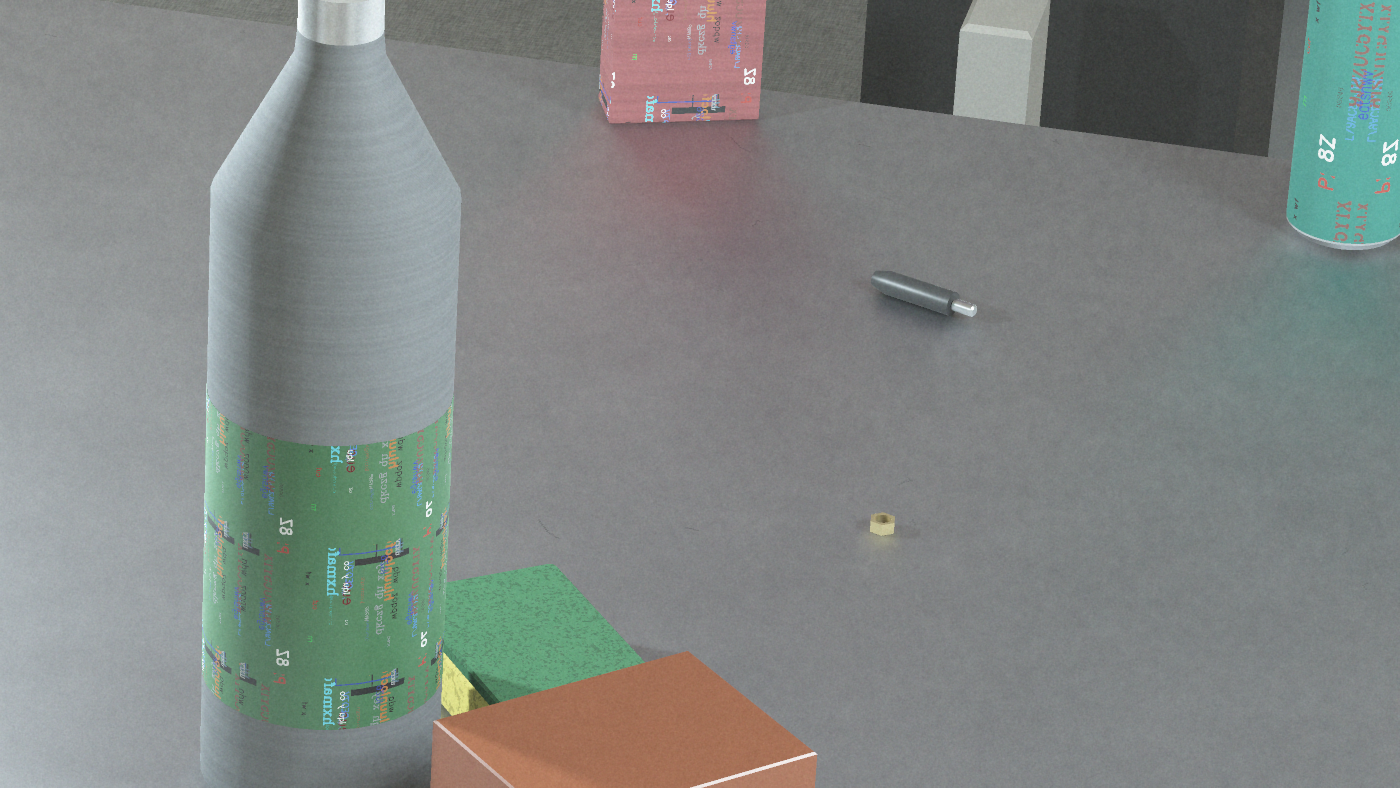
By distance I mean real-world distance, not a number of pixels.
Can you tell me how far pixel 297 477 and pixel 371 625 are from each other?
6.6cm

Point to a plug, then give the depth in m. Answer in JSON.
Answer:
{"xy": [921, 293], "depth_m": 2.507}

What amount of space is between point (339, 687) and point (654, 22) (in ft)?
2.108

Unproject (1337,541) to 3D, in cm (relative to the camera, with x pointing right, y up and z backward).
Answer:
(25.7, -6.0, -234.1)

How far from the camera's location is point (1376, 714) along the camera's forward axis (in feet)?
7.274

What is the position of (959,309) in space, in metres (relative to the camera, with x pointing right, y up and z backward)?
(0.112, 0.036, -2.501)

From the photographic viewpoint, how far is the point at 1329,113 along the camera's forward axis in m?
2.561

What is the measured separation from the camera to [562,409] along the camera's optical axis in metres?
2.408

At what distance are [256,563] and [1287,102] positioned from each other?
2.790 m

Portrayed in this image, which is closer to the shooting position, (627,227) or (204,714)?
(204,714)

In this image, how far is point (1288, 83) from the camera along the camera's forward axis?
4.752 metres

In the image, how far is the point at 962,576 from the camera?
2.298 meters

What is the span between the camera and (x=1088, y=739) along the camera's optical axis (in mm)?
2188

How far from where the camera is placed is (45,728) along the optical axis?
215.3 centimetres

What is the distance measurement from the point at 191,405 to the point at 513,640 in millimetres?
276

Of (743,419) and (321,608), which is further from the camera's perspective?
(743,419)

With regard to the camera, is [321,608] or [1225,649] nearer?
[321,608]

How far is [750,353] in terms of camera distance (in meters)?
2.464
